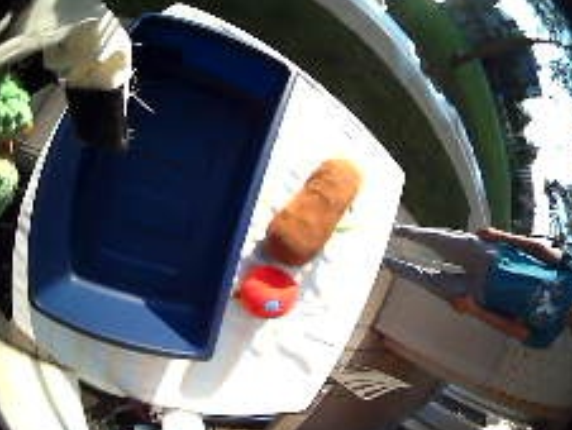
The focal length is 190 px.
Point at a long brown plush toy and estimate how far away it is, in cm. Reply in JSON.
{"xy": [302, 228], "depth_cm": 25.4}
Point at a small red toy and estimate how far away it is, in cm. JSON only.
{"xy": [267, 294], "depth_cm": 24.4}
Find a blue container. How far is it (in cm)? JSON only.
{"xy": [137, 231], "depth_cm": 22.5}
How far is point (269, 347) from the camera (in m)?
0.320
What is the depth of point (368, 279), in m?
0.427
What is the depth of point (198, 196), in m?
0.259
